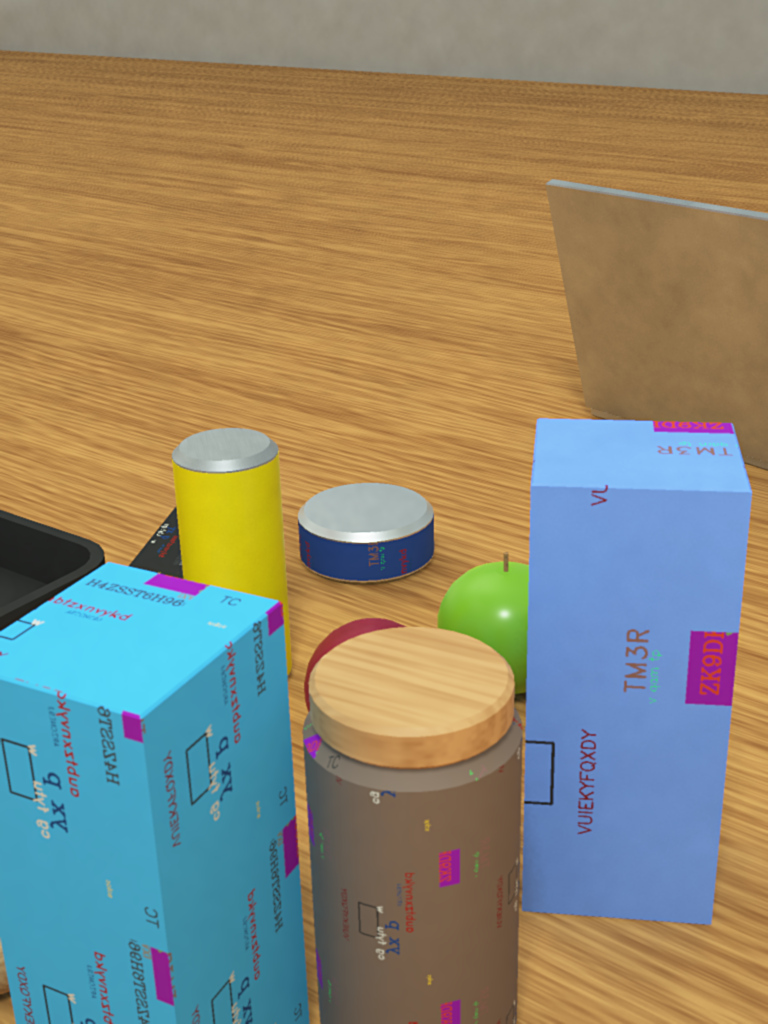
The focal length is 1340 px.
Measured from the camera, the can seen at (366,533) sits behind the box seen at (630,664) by 0.309 m.
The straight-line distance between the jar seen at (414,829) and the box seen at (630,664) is 0.120 m.
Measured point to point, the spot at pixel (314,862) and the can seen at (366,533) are 0.369 m apart.
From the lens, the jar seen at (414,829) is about 0.415 m away.
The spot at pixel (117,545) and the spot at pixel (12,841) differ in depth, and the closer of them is the spot at pixel (12,841).
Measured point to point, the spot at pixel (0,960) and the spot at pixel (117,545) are 0.405 m apart.
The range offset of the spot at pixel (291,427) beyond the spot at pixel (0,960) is 0.570 m.
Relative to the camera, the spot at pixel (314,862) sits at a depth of 0.449 m.
